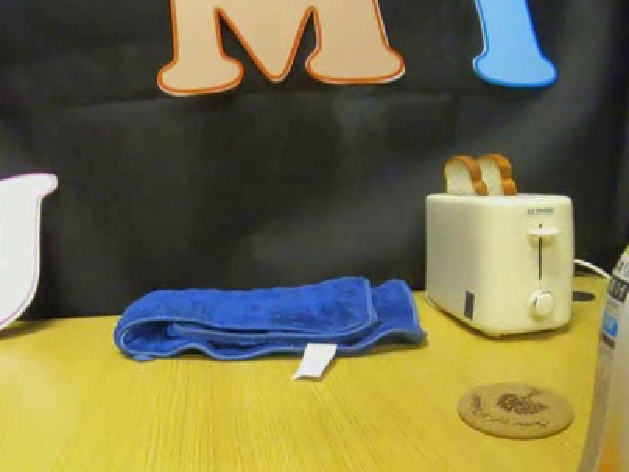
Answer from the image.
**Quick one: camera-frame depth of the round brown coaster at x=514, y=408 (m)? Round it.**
0.32 metres.

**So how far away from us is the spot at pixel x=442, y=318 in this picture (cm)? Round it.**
58 centimetres.

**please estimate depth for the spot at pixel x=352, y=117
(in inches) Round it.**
27 inches.

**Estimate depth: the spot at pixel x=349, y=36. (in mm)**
665 millimetres.

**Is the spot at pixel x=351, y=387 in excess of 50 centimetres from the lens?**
Nope.

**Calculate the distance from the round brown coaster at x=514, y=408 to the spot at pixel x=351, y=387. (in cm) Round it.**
14 centimetres.

